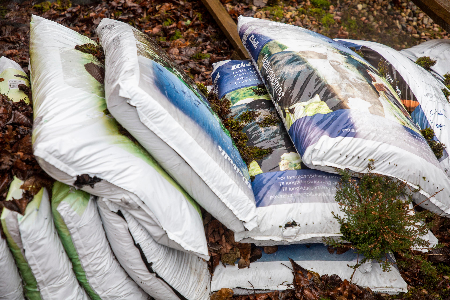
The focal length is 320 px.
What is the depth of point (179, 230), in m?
0.690
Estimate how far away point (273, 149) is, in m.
0.938
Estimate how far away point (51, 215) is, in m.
0.656
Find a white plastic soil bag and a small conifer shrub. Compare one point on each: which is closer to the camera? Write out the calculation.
White plastic soil bag: pixel (100, 140), depth ≈ 62.7 cm
Small conifer shrub: pixel (377, 217), depth ≈ 74.8 cm
Depths: 62.7 < 74.8
Closer to the camera: white plastic soil bag
